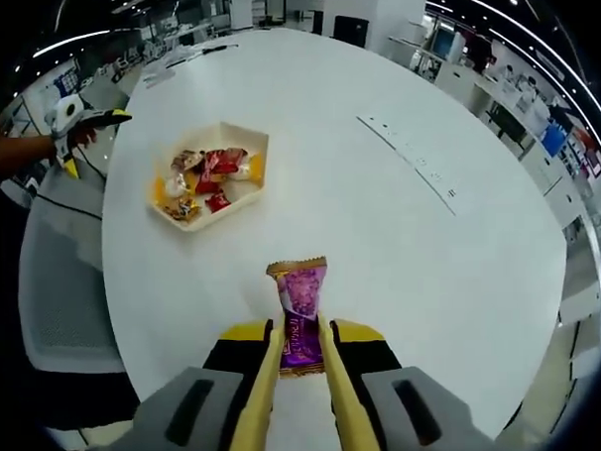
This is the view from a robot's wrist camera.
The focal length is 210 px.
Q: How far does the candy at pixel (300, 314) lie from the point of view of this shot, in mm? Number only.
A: 122
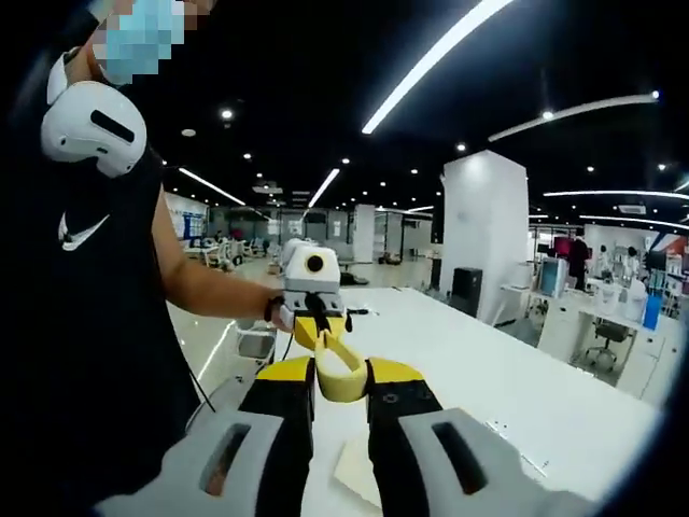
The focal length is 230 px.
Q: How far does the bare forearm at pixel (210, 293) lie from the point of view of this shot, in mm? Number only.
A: 378
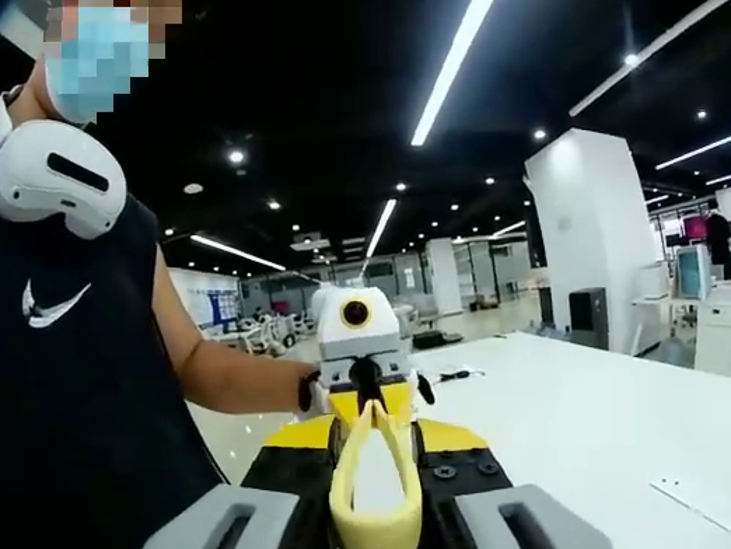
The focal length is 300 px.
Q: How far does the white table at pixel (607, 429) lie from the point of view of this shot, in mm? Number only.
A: 499
